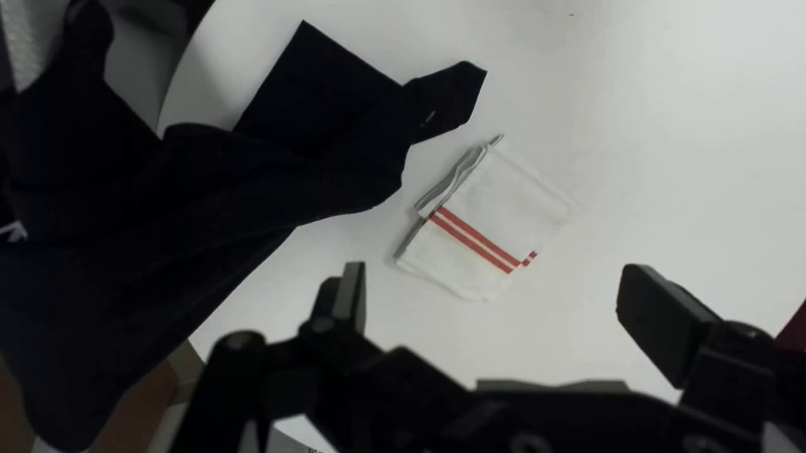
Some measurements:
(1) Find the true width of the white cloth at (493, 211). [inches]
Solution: 7.3 inches.
